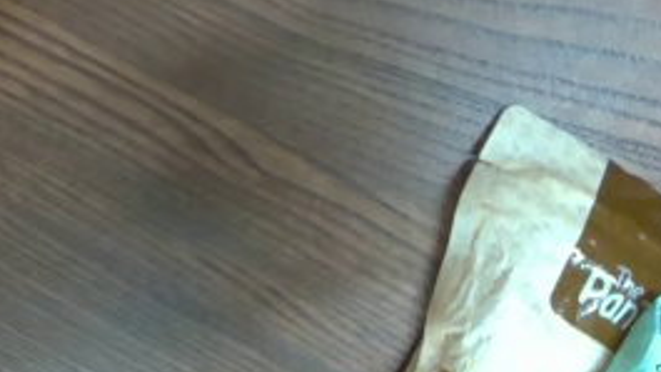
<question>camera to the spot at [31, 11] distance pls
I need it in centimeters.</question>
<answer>roughly 31.6 cm</answer>
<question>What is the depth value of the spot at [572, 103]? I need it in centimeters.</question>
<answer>roughly 31.7 cm</answer>
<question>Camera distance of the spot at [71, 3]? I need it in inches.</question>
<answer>roughly 12.4 in</answer>
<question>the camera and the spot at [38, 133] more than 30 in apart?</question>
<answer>no</answer>
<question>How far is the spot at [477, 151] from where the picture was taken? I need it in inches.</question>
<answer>roughly 12.6 in</answer>
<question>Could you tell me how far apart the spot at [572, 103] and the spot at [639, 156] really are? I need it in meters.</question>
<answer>roughly 0.033 m</answer>
